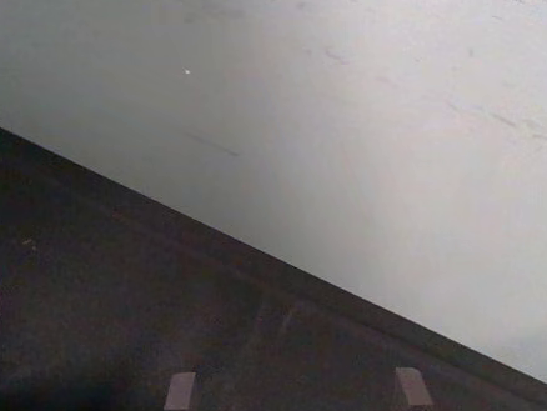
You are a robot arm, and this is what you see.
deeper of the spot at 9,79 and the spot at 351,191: the spot at 9,79
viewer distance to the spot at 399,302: 74 centimetres
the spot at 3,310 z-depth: 30 centimetres
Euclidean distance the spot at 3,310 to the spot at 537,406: 38 centimetres
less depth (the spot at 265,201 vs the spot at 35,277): the spot at 35,277
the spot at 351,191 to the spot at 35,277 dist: 47 centimetres
